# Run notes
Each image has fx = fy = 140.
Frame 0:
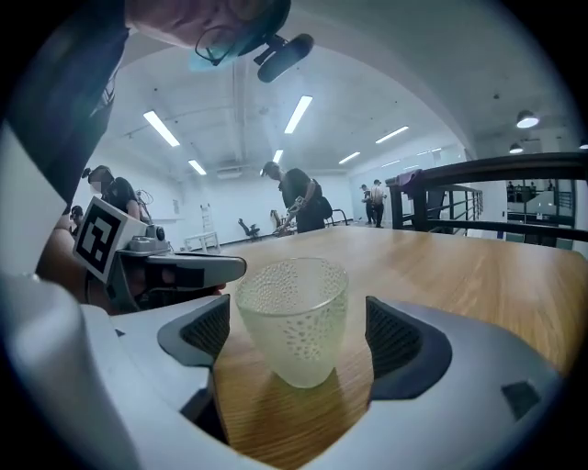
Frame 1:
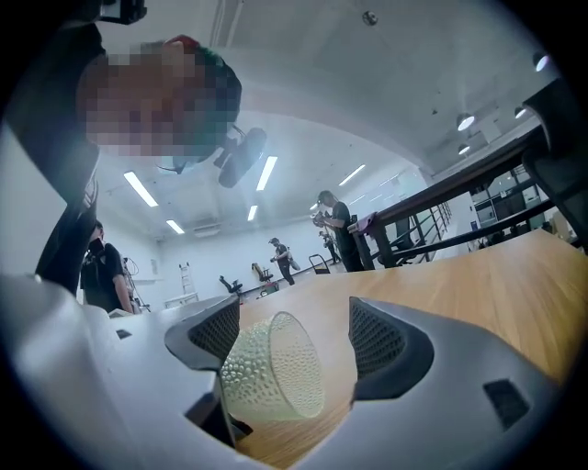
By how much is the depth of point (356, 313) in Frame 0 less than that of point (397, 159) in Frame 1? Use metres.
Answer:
3.6 m
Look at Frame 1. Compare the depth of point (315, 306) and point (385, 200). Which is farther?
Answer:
point (385, 200)
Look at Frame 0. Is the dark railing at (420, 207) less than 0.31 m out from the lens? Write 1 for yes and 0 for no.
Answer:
0
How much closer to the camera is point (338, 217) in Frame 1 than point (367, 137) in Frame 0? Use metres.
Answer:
2.8 m
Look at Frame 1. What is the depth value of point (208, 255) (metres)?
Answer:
5.0 m
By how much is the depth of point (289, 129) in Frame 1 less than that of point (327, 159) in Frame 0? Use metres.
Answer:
2.8 m
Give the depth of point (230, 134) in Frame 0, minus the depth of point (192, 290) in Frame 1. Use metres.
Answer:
-1.3 m
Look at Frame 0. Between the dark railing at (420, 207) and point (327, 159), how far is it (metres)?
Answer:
5.8 m
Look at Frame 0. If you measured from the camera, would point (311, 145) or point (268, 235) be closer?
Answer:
point (311, 145)
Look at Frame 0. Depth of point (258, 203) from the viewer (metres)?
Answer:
5.7 m
